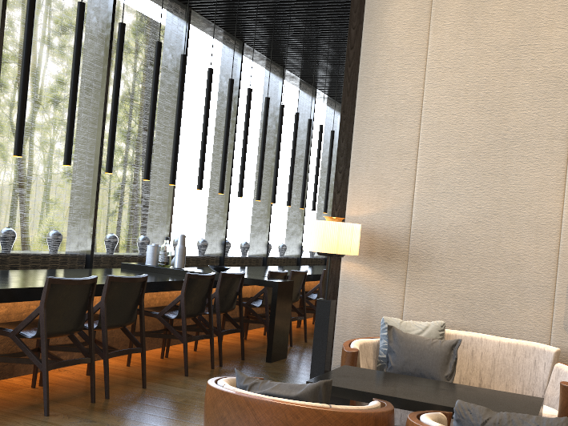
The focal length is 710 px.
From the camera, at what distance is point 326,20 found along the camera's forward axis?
906cm

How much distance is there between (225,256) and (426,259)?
608 cm

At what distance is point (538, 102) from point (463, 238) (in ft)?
3.24

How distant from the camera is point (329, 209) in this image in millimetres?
14540

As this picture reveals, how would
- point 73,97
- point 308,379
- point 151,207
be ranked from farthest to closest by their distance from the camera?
1. point 151,207
2. point 308,379
3. point 73,97

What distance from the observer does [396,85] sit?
16.3ft

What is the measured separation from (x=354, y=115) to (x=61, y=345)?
2.63m

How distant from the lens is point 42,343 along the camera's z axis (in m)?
4.21

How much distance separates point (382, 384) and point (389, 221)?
1.69m

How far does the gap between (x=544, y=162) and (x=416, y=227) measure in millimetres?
918

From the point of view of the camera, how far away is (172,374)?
5.67 metres

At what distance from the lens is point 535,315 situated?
14.7ft

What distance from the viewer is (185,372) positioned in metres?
5.64

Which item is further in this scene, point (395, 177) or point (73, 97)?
point (73, 97)

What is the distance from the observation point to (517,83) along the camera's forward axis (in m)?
4.63

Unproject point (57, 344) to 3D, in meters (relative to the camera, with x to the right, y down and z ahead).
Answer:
(-1.59, 0.92, 4.95)

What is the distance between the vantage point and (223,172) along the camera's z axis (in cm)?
777

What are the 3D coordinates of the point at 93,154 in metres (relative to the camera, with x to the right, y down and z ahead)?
(-2.05, -0.62, 7.66)

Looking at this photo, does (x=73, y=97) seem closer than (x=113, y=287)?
No

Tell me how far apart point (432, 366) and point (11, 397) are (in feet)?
8.76

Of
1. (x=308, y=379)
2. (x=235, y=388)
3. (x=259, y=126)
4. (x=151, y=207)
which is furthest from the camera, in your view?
(x=259, y=126)

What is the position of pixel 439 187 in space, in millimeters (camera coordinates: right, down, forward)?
(1049, -169, 4789)

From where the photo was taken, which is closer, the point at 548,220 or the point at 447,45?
the point at 548,220
